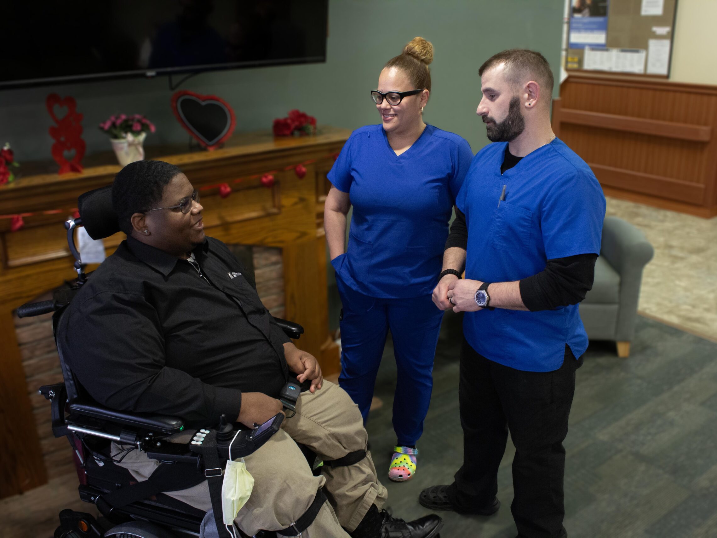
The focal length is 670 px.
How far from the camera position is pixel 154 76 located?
7.81ft

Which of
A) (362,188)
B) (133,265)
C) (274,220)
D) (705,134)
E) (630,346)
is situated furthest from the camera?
(705,134)

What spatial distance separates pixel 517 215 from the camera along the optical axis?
168 cm

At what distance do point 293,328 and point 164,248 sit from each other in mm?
483

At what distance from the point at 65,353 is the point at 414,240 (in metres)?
1.05

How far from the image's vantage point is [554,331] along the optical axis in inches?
69.4

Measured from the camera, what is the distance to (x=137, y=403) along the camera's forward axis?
1604 millimetres

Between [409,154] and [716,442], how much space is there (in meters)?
1.72

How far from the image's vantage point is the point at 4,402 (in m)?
2.34

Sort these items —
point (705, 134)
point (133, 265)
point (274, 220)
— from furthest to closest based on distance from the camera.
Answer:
point (705, 134)
point (274, 220)
point (133, 265)

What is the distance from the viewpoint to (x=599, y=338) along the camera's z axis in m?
3.28

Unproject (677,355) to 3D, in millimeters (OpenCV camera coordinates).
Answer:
(1594, 431, 3313)

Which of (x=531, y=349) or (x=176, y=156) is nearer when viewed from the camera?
(x=531, y=349)

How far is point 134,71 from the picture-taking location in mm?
2341

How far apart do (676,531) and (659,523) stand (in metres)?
0.06

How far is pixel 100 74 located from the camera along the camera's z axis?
7.44ft

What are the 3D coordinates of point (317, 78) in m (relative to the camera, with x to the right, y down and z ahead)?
(-0.19, -0.86, 3.02)

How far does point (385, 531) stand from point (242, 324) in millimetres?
755

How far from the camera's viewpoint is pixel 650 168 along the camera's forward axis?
19.2 feet

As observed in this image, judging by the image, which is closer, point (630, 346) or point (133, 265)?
point (133, 265)

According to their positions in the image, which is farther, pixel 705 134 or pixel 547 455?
pixel 705 134

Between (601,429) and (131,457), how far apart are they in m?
1.87

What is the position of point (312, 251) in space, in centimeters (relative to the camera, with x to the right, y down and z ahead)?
(-20, -7, 293)
